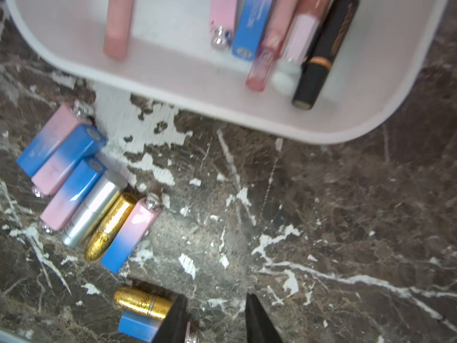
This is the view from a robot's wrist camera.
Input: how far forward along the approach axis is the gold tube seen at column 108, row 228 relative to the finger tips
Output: 8.1cm or so.
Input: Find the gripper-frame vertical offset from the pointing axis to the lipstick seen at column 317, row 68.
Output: Go 8.9cm up.
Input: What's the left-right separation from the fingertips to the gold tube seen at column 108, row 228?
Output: Estimate: 10.1cm to the left.
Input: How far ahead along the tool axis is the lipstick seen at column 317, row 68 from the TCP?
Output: Roughly 11.1cm ahead of the tips.
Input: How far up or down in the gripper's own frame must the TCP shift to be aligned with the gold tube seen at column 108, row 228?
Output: Shift 3.6cm down.
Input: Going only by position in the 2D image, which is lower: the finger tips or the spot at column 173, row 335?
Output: The spot at column 173, row 335 is lower in the 2D image.
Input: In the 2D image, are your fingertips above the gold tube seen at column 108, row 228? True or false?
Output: False.
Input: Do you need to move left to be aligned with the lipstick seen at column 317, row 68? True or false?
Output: False
